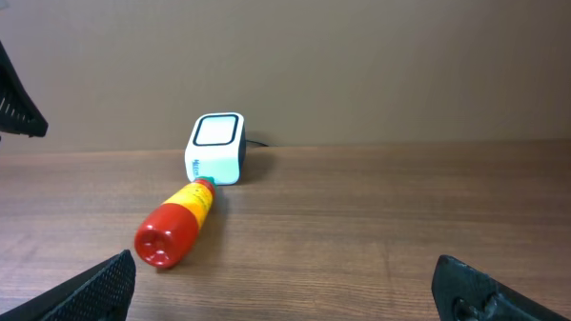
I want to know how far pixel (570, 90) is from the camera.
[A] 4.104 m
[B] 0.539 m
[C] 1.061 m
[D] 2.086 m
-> [B]
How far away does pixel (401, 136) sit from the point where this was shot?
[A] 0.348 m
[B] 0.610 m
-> [B]
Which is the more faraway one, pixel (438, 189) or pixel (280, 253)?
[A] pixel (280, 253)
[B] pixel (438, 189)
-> [B]
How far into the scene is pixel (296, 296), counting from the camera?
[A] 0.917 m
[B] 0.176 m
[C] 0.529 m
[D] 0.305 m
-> [D]
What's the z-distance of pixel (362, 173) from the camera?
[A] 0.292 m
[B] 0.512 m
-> [B]
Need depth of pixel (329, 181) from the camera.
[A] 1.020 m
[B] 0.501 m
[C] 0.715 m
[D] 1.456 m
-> [B]
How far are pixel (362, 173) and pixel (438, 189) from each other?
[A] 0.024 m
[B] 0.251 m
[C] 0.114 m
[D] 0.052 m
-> [C]
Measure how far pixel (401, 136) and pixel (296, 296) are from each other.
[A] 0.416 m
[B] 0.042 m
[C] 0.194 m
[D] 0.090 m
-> [A]
